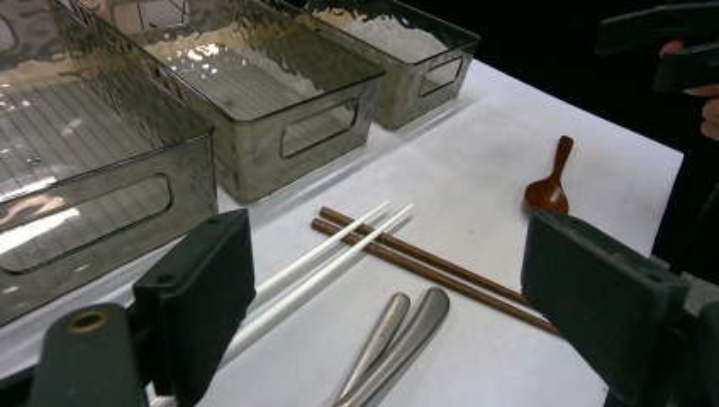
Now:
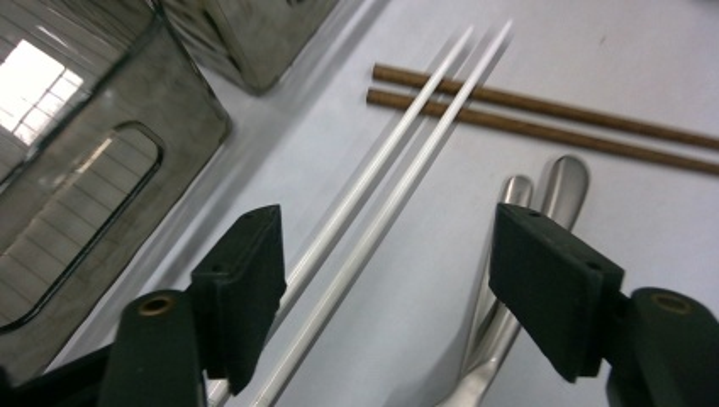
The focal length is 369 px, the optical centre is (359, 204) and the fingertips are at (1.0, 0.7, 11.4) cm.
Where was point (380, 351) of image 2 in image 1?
[265, 393]
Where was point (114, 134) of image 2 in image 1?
[148, 179]
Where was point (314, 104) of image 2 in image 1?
[276, 219]
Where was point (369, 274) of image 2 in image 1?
[276, 333]
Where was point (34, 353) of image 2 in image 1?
out of view
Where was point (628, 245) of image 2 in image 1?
[472, 359]
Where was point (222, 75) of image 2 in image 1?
[223, 189]
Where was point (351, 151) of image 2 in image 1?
[290, 251]
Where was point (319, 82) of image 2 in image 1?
[284, 208]
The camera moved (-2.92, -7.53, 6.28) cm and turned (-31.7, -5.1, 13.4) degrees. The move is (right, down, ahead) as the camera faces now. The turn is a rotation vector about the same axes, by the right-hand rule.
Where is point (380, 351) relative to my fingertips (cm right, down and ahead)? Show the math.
Match in image 1: (265, 393)
Lens distortion: small
With the camera's turn undone = (265, 393) rotated by (31.7, 5.1, -13.4) degrees = (326, 185)
Parallax in y = 185 - 351 = -166 px
Pixels from centre = 185 - 204 = -19 px
Depth = (focal length * move down - pixels from centre * move ahead) / parallax = (369 * (-7.53) - (-19) * 6.28) / (-166) = (-2778.57 - (-119.32)) / (-166) = -2659.25 / (-166) = 16.0 cm
Right of the camera = (x - centre x) * depth / focal length = (380 - 359) * 16.0 / 369 = 0.9 cm
Down from the camera = (y - centre y) * depth / focal length = (351 - 204) * 16.0 / 369 = 6.4 cm
Offset = (right, down, depth) - fingertips = (0.9, 6.4, 16.0) - (1.0, 0.7, 11.4) = (-0.1, 5.7, 4.6) cm
Between the fingers? no
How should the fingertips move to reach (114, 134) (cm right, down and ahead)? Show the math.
Match in image 1: (148, 179)
Lens distortion: small
With the camera's turn undone = (148, 179) rotated by (31.7, 5.1, -13.4) degrees = (133, 9)
Parallax in y = 9 - 134 = -125 px
Pixels from centre = 9 - 204 = -195 px
Depth = (focal length * move down - pixels from centre * move ahead) / parallax = (369 * (-7.53) - (-195) * 6.28) / (-125) = (-2778.57 - (-1224.6)) / (-125) = -1553.97 / (-125) = 12.4 cm
Right of the camera = (x - centre x) * depth / focal length = (114 - 359) * 12.4 / 369 = -8.2 cm
Down from the camera = (y - centre y) * depth / focal length = (134 - 204) * 12.4 / 369 = -2.4 cm
Offset = (right, down, depth) - fingertips = (-8.2, -2.4, 12.4) - (1.0, 0.7, 11.4) = (-9.2, -3.1, 1.0) cm
Between the fingers? no
